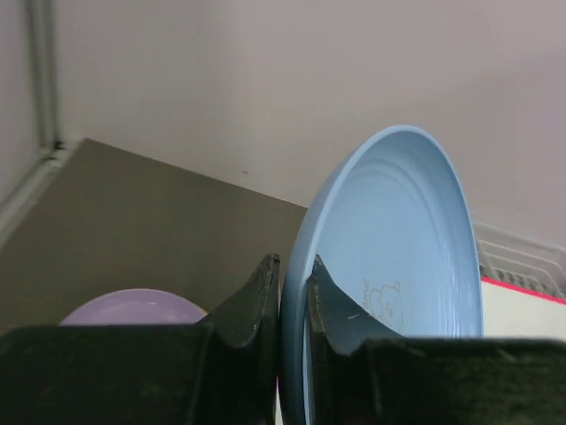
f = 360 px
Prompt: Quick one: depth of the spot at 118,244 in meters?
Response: About 0.529m.

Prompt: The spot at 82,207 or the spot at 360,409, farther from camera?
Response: The spot at 82,207.

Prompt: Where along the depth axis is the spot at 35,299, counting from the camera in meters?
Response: About 0.440m.

